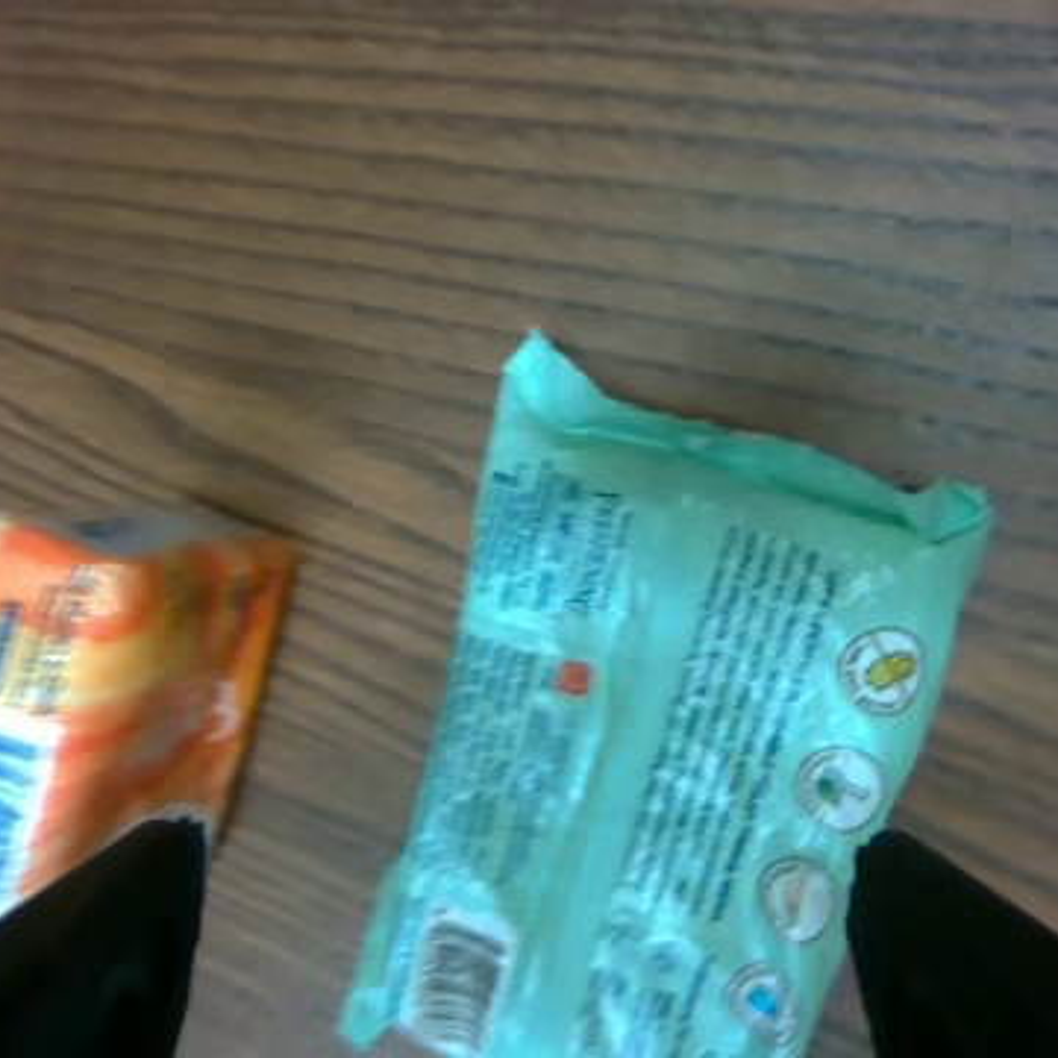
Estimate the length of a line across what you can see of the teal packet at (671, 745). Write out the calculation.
True span ≈ 6.9 cm
Endpoints: (447, 689), (892, 801)
Span in pixels = √((892 − 447)² + (801 − 689)²) = 459 px
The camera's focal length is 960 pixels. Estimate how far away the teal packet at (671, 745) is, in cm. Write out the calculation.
Distance = focal length × true span ÷ span in pixels = 960 × 6.9 ÷ 459 = 14.4 cm
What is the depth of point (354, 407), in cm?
17.8
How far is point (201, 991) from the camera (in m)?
0.193
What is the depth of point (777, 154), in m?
0.157
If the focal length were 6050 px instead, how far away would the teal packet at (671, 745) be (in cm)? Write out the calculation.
Distance = focal length × true span ÷ span in pixels = 6050 × 6.9 ÷ 459 = 90.9 cm
